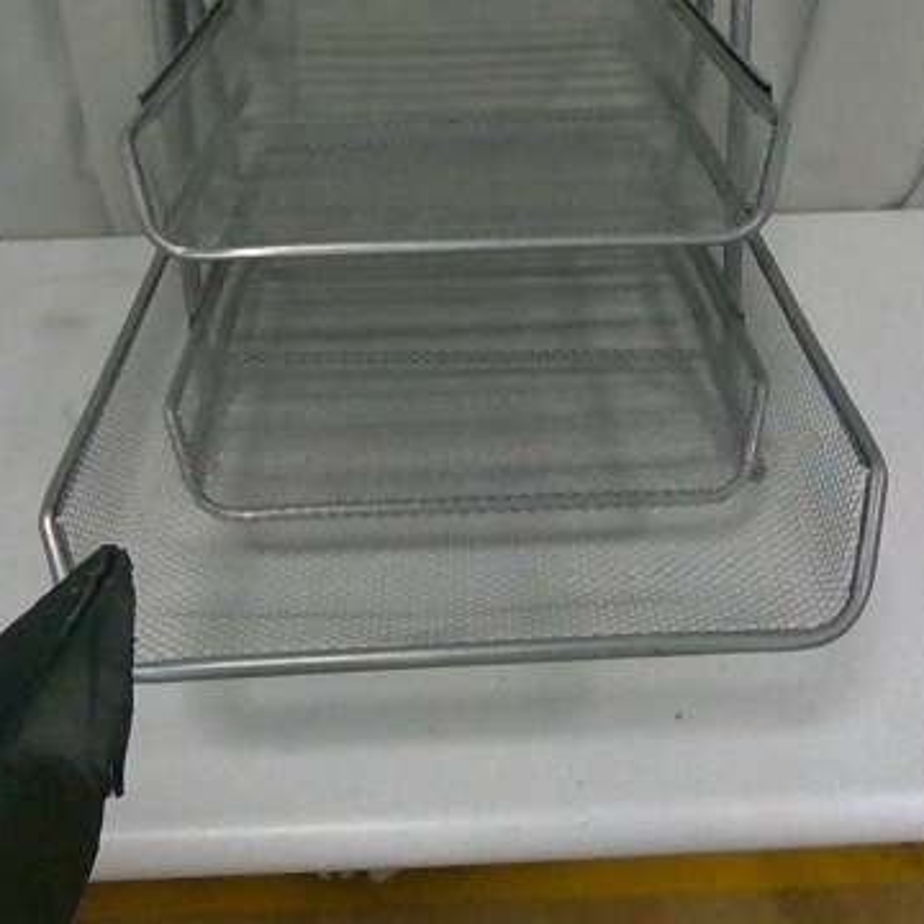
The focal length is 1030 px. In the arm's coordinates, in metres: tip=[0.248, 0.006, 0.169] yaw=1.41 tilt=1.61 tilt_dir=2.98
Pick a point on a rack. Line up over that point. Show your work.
Rack: at (453, 242)
Going straight down, the gripper lands: below the image
Offset right in the image ≈ -0.003 m
Offset up in the image ≈ 0.275 m
Image right, in the arm's axes = (cos(yaw), sin(yaw)) = (cos(1.41), sin(1.41)) = (0.160, 0.987)
Image up, in the arm's axes = (-sin(yaw), cos(yaw)) = (-0.987, 0.160)
Move = offset right · image right + offset up · image up = -0.003 · (0.160, 0.987) + 0.275 · (-0.987, 0.160) = (-0.272, 0.041) m
New position = tip + move = (0.248, 0.006) + (-0.272, 0.041) = (-0.024, 0.047) m
Distance to move = √((-0.272)² + 0.041²) = 0.275 m
Already lined up (within 0.02 m)? 0.275 ≥ 0.02, so no
